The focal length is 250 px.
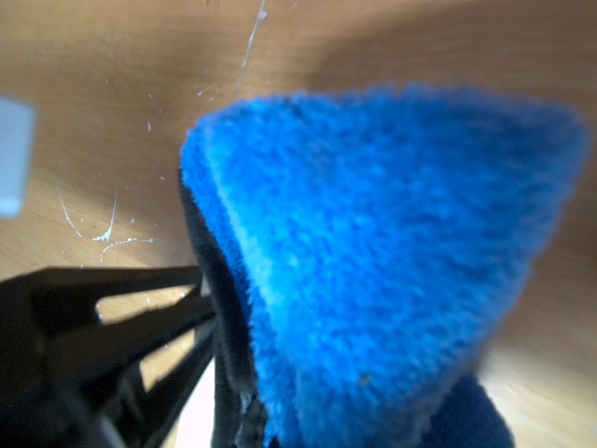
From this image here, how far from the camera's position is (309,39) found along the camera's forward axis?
5.15 inches

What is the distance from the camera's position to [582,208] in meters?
0.085

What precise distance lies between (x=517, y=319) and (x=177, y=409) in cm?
12.7

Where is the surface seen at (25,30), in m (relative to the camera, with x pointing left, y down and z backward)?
(0.262, -0.174, -0.260)

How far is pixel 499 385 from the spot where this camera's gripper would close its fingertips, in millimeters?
79

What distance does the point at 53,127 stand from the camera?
247mm

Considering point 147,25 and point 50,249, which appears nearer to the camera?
point 147,25

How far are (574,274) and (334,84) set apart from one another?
0.126 meters

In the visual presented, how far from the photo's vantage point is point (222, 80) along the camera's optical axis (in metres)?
0.158

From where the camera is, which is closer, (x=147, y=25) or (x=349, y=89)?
(x=349, y=89)

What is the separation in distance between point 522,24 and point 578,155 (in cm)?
5.1

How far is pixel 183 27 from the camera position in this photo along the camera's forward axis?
17.0cm

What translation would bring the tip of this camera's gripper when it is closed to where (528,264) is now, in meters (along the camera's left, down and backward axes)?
(-0.083, -0.036, 0.003)

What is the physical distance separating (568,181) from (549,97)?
0.030 m

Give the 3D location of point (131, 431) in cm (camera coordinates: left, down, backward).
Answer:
(6.2, 7.3, -9.8)

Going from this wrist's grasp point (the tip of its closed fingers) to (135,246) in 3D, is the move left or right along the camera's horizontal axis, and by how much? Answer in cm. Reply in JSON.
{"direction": "left", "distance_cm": 13.4}

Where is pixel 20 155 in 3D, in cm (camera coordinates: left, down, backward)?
(28.2, -6.5, -27.6)

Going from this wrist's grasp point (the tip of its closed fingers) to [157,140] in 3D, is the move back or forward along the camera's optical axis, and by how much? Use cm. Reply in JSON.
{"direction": "forward", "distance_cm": 9.2}

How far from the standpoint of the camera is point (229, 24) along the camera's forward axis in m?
0.153

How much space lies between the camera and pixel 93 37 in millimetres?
214

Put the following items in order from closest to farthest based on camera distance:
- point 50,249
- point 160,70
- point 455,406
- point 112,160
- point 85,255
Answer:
point 455,406
point 160,70
point 112,160
point 85,255
point 50,249

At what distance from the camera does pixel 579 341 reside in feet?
0.288

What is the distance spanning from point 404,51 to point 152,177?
0.179m

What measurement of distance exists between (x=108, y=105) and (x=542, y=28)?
0.892ft

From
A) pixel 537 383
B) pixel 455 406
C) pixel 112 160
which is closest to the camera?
pixel 455 406

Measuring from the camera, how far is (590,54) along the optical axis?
8.1 cm
